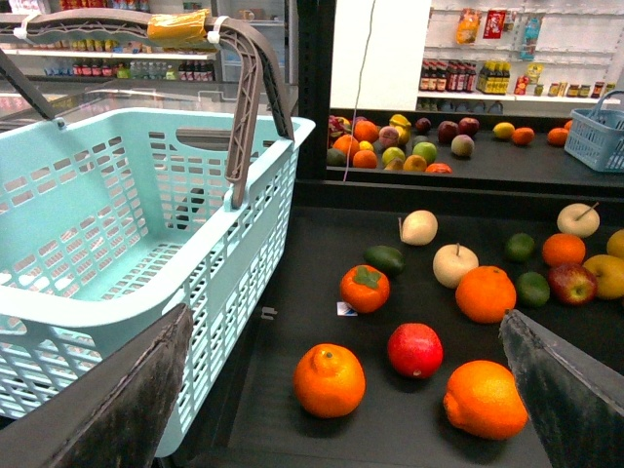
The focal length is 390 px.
camera range to the spot at 113,225:
51 centimeters.
the spot at 45,417 z distance from camera:
6 centimeters.
the spot at 573,290 vs the spot at 57,238 farther:
The spot at 573,290.
farther object (the spot at 254,219 | the spot at 580,286):
The spot at 580,286.
Euclidean distance the spot at 580,286 to the spot at 45,417:
81 centimeters.
the spot at 457,261 to the spot at 57,238 dist:
63 centimeters.
the spot at 457,261 camera distance:
72 centimeters.
